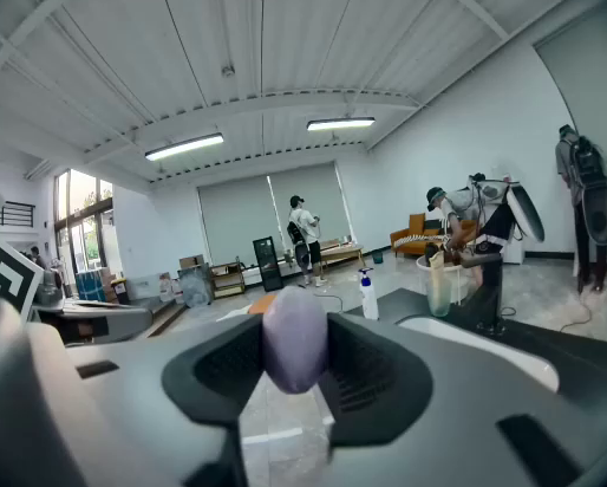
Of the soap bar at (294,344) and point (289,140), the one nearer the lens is the soap bar at (294,344).
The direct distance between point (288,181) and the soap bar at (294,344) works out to 13.5 feet.
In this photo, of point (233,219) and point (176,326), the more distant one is point (233,219).
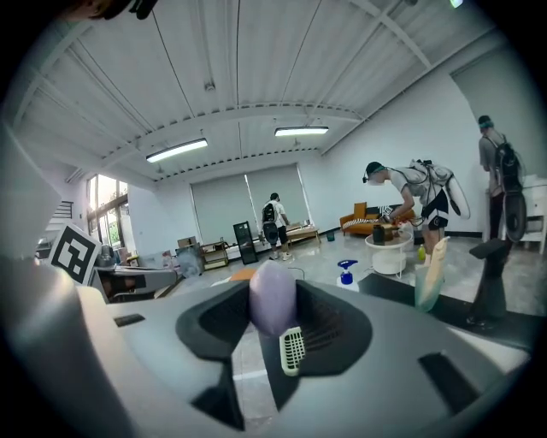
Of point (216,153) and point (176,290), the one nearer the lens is point (176,290).
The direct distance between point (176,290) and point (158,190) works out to 9.3 feet.
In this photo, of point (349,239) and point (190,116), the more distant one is point (349,239).
